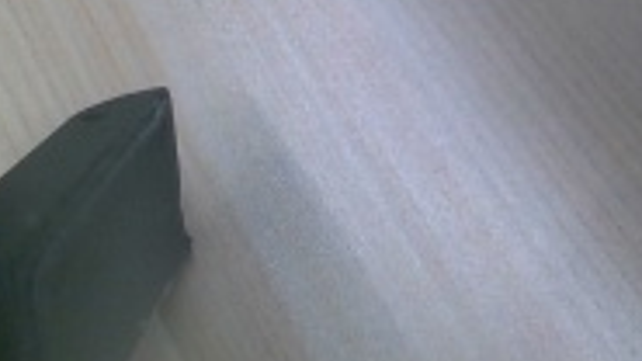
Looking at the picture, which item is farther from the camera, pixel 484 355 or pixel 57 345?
pixel 484 355

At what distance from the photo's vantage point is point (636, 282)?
9.7 centimetres

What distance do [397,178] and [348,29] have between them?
2.6 centimetres

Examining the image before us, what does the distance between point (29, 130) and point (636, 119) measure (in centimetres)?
9.0

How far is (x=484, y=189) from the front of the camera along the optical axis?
105 millimetres

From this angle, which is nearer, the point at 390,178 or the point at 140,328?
the point at 140,328

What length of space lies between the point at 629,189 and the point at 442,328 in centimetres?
3.2

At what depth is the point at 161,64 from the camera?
0.119 metres

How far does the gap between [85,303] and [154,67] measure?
0.192 ft

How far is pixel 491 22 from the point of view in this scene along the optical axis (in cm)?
11.4

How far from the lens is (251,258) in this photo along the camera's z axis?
0.347ft

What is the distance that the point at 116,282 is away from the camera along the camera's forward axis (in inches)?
2.90

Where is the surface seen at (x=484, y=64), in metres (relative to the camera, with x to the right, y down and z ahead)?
(0.025, -0.018, 0.112)

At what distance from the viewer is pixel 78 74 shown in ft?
0.394

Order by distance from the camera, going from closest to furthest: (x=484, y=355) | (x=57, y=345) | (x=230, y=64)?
(x=57, y=345) < (x=484, y=355) < (x=230, y=64)

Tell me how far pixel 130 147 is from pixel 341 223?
0.037 meters

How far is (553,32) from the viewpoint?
0.112 m

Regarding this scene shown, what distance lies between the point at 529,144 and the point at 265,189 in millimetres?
38

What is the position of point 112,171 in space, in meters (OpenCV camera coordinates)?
(-0.019, -0.001, 0.072)

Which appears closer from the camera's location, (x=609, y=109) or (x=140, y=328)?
(x=140, y=328)

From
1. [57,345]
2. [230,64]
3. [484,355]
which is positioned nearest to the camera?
[57,345]

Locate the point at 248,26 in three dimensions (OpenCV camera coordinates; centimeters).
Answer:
(-1.1, -2.5, 12.0)

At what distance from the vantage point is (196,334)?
0.103 m
